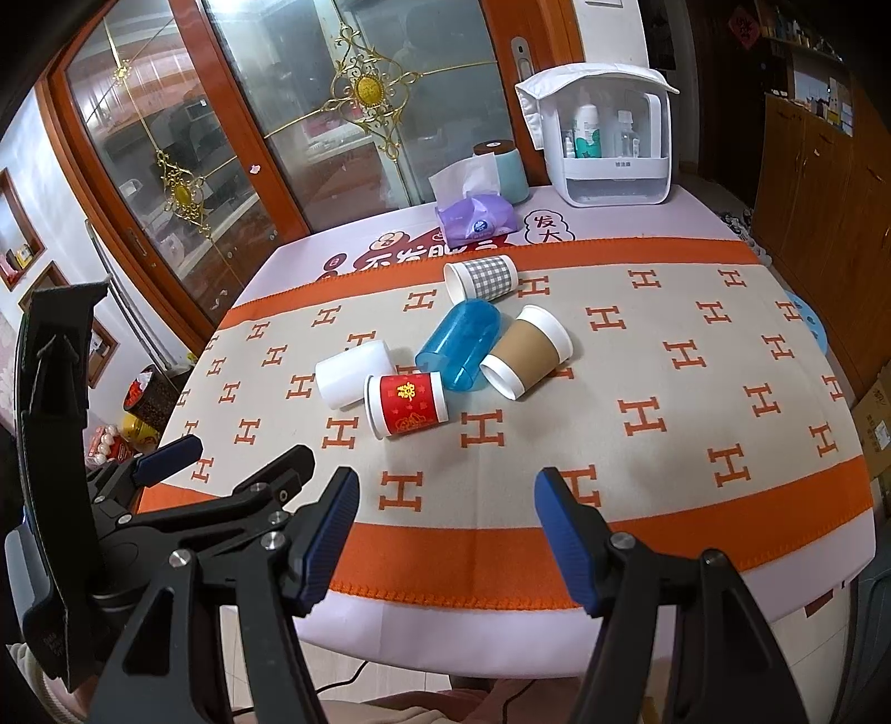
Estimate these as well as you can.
Say right or left: which way should the white organiser box at x=611, y=179 move to be centred horizontally in this photo?
Left.
What horizontal direction, left or right, takes the white organiser box at x=611, y=179 to the blue plastic cup at x=456, y=350 in this picture?
Left.
Relative to where the white organiser box at x=611, y=179 is in the frame, is the brown sleeved cup at x=536, y=343 up or down?
Down.
